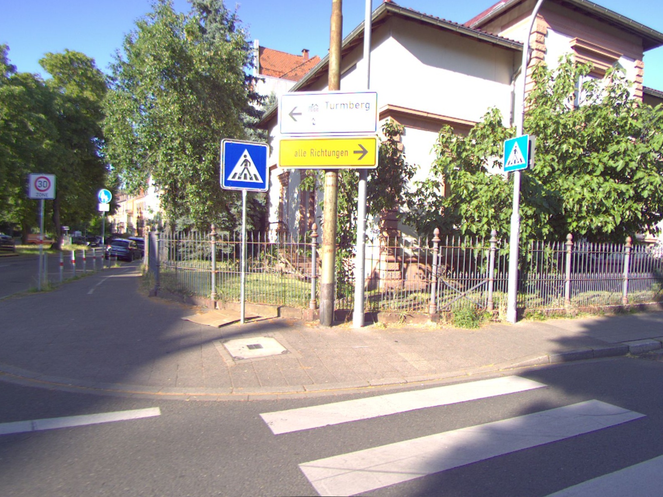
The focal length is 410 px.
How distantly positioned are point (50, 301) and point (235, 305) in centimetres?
444

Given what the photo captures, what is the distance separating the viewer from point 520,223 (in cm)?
875

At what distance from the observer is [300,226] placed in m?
17.3

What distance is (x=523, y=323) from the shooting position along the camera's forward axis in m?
7.79

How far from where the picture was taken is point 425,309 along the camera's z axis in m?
7.65

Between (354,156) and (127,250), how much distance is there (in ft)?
82.9

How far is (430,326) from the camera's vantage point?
728cm

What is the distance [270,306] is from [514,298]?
5.60 m

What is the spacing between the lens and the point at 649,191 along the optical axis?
9804 mm

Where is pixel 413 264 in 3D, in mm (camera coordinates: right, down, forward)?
(2380, 437, 11935)

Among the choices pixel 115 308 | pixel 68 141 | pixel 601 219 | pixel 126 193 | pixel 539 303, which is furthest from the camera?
pixel 68 141

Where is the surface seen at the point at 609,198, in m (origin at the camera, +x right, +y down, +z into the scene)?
(6.39, -1.10, 9.48)

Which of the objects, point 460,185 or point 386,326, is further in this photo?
point 460,185

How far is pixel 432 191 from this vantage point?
478 inches

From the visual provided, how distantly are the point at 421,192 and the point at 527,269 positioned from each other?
3.70 metres

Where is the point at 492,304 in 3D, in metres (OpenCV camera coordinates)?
(3.30, 1.11, 8.43)

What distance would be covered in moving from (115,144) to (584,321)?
13267mm

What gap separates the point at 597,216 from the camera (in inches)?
370

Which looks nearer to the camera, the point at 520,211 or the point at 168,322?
the point at 168,322

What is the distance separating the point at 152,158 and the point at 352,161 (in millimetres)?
7740

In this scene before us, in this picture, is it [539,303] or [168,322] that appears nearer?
[168,322]

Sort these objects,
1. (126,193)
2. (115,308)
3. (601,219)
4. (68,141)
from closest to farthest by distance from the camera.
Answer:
(115,308) → (601,219) → (126,193) → (68,141)

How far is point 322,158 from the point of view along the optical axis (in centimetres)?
688
